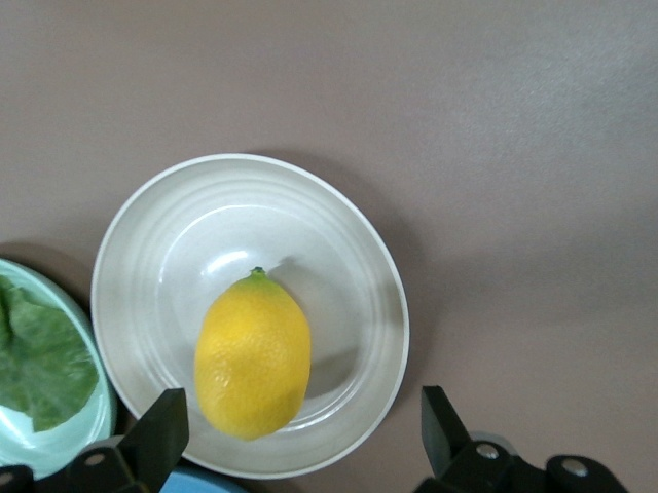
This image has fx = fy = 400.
How far ahead of your fingertips is the plate at column 218, row 216, counting only the way the gripper faces? Reply in plain English.

Approximately 3.5 inches.

Calculate the gripper-frame translation, excluding approach, that aligns the gripper with the plate at column 218, row 216. Reply in plain English.

Shift it 2.2 inches to the left and 2.7 inches up.

Which way should I jog the tool to line it up with the lemon, left or right? Reply in plain English.

Confirmed: left.

Looking at the image, is the wrinkly green lettuce leaf situated on the gripper's left or right? Reply in plain English.

The wrinkly green lettuce leaf? left.

Along the line the hand is pointing, how far ahead of the fingertips does the wrinkly green lettuce leaf lie? Reply in plain English.

About 4.4 inches, forward only.

How far forward of the tool tip is the lemon, along the tool axis? Reply in plain English.

1.2 inches more.

